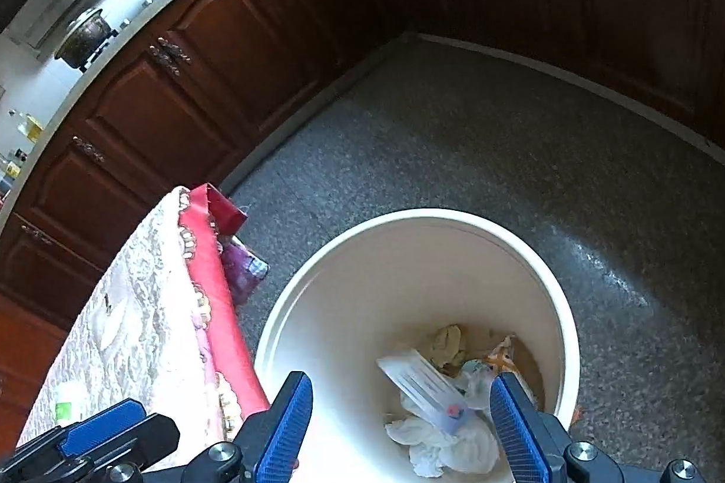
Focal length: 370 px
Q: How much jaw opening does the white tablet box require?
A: roughly 51 mm
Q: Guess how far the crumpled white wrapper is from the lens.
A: roughly 422 mm
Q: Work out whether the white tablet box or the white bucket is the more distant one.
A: the white tablet box
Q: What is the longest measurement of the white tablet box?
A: roughly 123 mm
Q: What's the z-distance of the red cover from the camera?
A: roughly 299 mm
